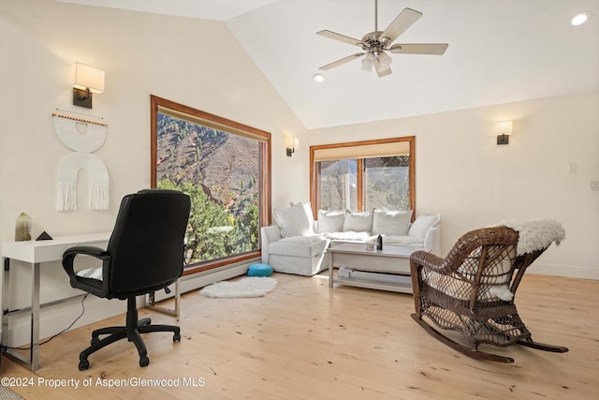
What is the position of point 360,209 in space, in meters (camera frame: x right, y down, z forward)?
(1.13, 0.17, 5.80)

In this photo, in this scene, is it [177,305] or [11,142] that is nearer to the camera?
[11,142]

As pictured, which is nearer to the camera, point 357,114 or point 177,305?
point 177,305

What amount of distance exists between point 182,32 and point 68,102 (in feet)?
5.20

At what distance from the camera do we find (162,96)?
11.0 feet

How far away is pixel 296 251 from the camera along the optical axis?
4.37 meters

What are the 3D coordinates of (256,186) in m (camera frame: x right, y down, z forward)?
(-0.68, -0.21, 5.00)

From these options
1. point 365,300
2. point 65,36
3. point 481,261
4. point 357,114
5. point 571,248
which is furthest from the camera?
point 357,114

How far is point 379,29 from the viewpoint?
150 inches

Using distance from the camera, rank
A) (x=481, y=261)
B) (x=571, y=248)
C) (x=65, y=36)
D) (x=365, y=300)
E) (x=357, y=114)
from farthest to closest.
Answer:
1. (x=357, y=114)
2. (x=571, y=248)
3. (x=365, y=300)
4. (x=65, y=36)
5. (x=481, y=261)

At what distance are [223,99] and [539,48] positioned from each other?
392 centimetres

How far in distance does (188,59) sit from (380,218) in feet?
11.7

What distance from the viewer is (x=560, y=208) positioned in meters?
4.30

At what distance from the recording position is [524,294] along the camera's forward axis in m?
3.46

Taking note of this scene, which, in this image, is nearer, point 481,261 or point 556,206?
point 481,261

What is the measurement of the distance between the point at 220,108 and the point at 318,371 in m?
3.35

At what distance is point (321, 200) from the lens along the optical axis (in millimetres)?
6250

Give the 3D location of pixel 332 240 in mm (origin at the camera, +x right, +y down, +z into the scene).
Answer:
(522, 632, 4930)

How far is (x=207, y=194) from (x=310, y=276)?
176cm

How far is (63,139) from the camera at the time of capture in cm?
252

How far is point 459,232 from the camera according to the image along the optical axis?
490 centimetres

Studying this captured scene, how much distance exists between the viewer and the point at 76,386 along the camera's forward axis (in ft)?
5.86

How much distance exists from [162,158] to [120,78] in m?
0.88
